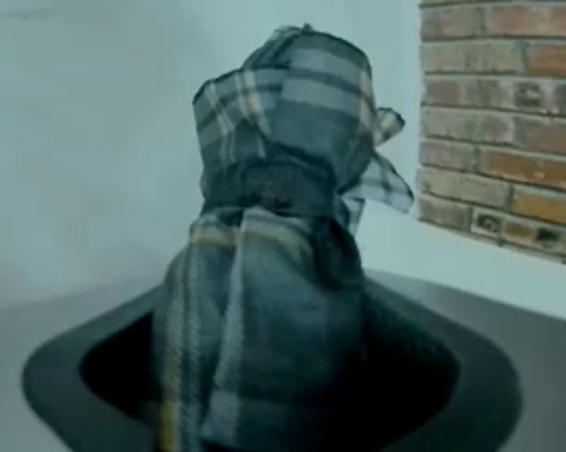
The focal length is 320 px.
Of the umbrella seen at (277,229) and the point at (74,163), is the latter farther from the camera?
Yes.

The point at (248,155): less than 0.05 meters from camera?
No.

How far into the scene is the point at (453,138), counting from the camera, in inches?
20.7 inches.

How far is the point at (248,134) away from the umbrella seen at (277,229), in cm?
3.5 centimeters.

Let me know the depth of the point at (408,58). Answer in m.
0.482 meters.

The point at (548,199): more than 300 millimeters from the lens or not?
Yes.

